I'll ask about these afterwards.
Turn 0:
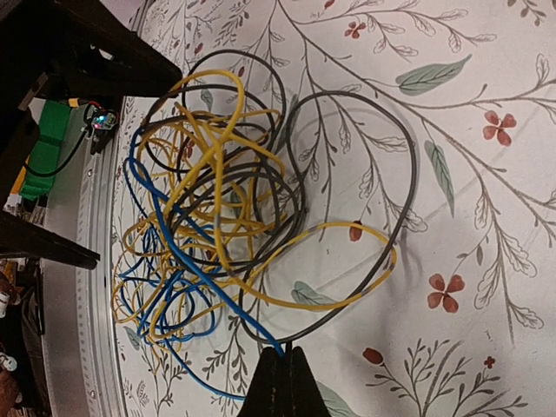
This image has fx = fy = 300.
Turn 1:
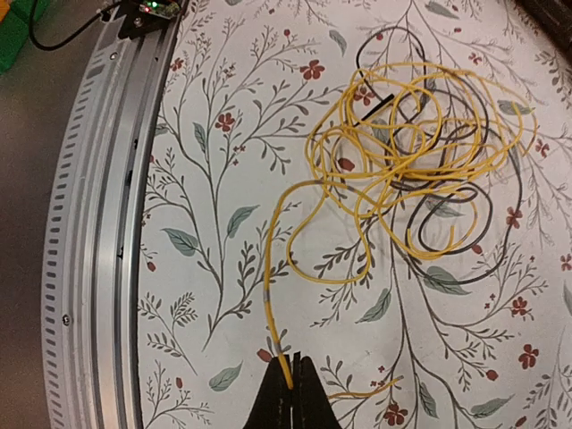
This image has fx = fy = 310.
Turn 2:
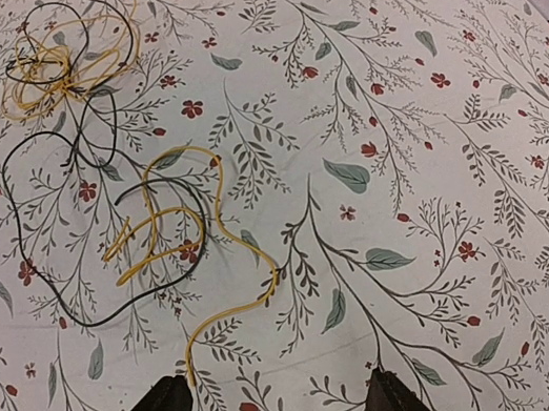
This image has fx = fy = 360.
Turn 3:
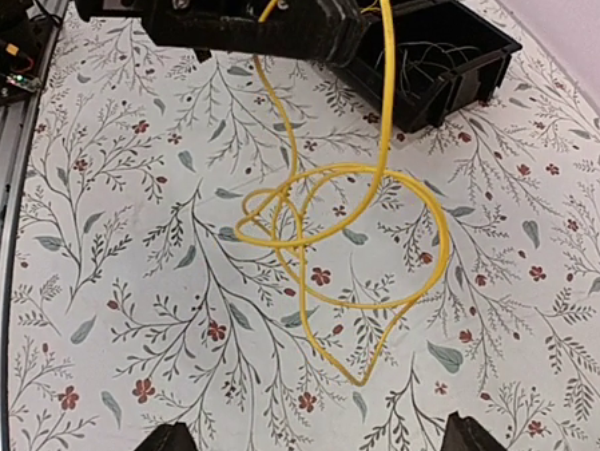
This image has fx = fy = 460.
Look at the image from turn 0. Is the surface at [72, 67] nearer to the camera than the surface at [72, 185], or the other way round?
surface at [72, 67]
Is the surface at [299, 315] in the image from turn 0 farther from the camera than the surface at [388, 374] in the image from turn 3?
no
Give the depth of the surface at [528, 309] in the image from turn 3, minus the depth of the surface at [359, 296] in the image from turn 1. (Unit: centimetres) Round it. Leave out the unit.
18
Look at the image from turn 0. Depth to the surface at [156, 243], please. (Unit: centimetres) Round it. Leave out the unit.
20
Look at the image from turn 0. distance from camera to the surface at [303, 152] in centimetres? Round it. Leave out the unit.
14
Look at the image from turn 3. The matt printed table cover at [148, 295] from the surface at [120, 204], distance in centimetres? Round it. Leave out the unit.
10
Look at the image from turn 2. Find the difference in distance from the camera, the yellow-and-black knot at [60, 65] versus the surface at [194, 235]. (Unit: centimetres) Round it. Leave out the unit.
5
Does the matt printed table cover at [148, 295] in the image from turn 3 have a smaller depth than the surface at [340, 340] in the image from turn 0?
no
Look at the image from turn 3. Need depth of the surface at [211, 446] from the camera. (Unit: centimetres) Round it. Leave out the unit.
30
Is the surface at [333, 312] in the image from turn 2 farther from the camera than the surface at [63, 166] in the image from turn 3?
no
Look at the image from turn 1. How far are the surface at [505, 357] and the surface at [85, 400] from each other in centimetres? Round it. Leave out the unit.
33
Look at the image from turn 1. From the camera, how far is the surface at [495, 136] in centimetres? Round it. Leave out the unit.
17
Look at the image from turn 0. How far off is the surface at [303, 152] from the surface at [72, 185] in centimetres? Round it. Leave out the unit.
45
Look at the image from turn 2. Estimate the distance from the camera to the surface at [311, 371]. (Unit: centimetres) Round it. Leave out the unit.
19
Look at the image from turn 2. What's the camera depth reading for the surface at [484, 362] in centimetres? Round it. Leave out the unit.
19
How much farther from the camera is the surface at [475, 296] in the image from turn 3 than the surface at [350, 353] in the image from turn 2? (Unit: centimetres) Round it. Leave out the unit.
17
